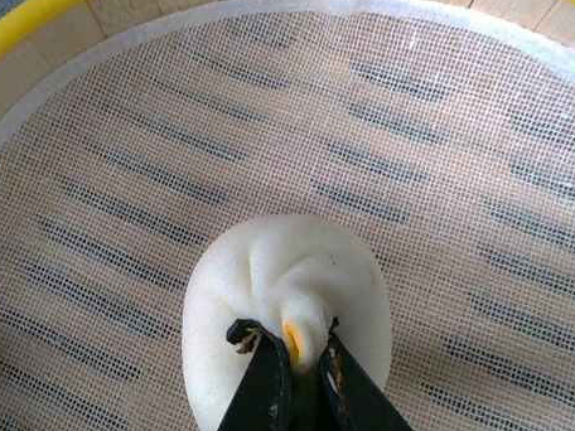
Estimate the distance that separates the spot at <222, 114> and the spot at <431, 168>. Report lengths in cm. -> It comes to 6.2cm.
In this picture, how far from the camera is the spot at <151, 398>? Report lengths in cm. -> 12.5cm.
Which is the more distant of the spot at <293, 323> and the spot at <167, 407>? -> Probably the spot at <167, 407>.
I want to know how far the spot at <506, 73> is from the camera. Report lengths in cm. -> Roughly 14.2cm.
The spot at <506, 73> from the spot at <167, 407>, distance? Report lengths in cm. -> Estimated: 12.6cm.
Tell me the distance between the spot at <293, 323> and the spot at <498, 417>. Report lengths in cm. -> It's about 7.4cm.
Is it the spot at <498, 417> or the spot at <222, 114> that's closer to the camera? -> The nearer one is the spot at <498, 417>.
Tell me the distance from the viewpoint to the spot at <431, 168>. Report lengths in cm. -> It's about 14.6cm away.
